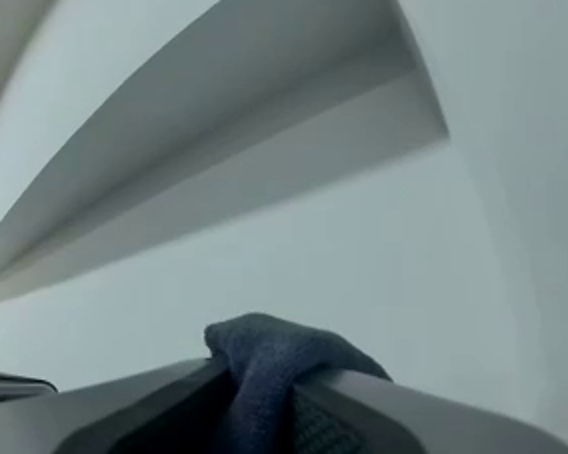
Next: depth of the spot at pixel [55, 377] minus depth of the spot at pixel [167, 133].
a: 9 inches
b: 5 inches
Answer: a
Work out how far the spot at pixel [419, 159] is from the camera's viewpoint.
a: 21 inches
b: 7 inches
c: 12 inches
Answer: c
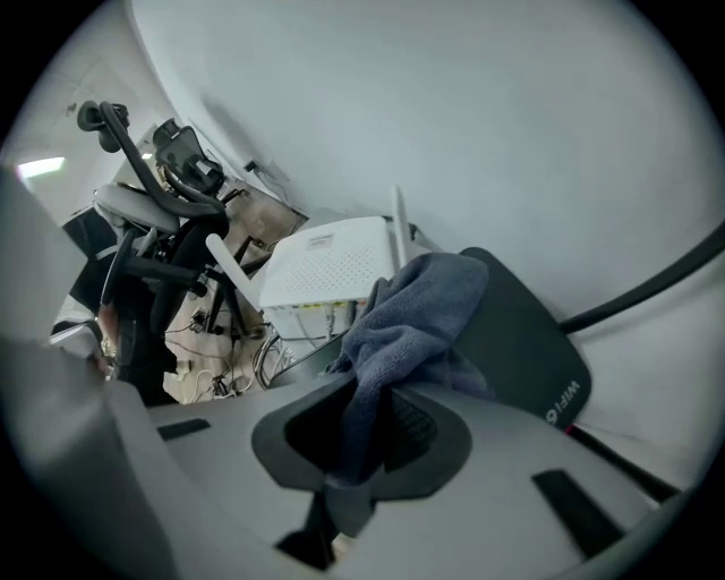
Next: depth of the spot at pixel [232, 296] minus depth of the dark router at pixel [520, 339].
a: 10 inches
b: 15 inches
c: 6 inches
d: 24 inches
Answer: d
Work out how far the spot at pixel [433, 225] is from the camera's viewpoint.
a: 9 inches
b: 6 inches
Answer: a
